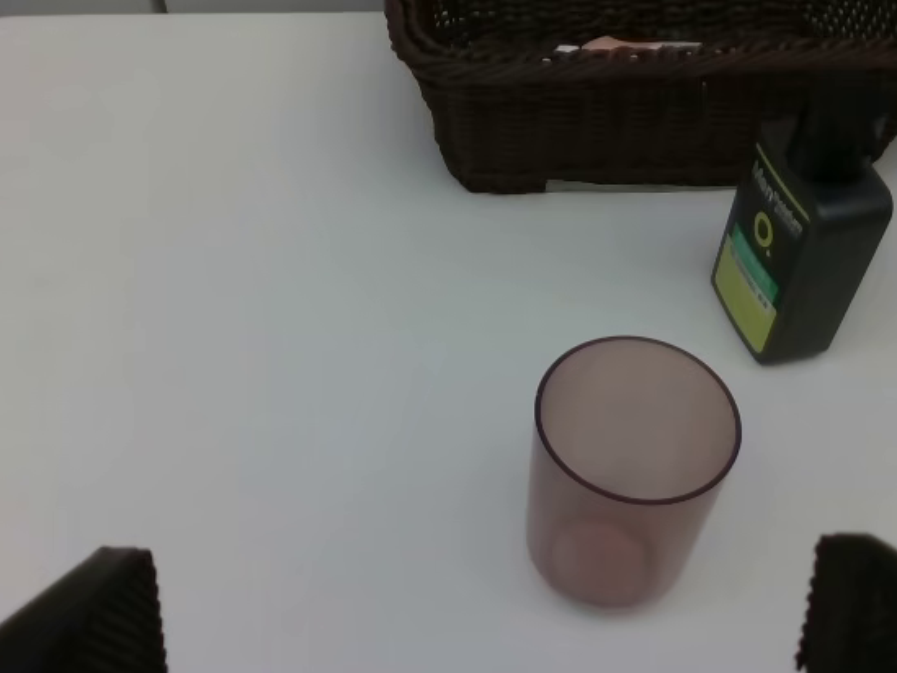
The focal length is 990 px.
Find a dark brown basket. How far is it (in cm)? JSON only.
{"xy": [786, 10], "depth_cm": 62.2}
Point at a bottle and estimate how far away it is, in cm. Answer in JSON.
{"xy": [812, 209], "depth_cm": 39.1}
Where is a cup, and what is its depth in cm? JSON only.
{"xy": [638, 423], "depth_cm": 37.9}
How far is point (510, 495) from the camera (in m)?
0.413
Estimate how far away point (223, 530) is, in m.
0.398
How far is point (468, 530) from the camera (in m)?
0.402
